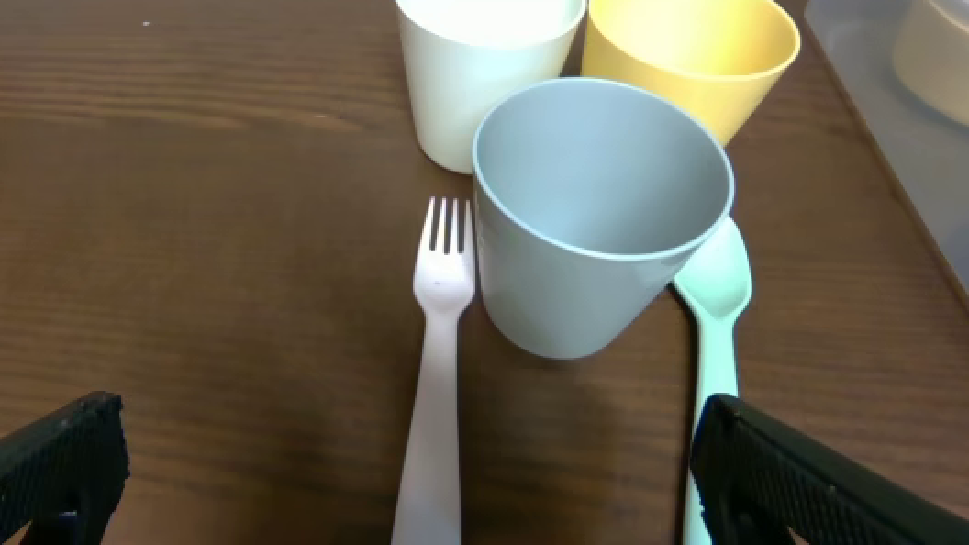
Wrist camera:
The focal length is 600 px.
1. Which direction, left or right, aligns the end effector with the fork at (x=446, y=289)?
right
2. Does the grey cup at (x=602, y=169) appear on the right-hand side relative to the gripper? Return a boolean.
true
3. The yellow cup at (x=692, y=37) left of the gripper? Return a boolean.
false
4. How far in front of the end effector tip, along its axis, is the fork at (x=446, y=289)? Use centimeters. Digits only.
13.5
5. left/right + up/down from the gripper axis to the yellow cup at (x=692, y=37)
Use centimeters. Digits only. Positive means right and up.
[12.7, 2.8]
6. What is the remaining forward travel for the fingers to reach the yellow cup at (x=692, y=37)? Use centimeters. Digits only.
19.5
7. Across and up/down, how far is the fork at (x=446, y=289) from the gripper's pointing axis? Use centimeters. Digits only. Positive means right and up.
[1.9, -6.2]
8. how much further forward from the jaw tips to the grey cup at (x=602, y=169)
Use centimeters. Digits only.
13.3
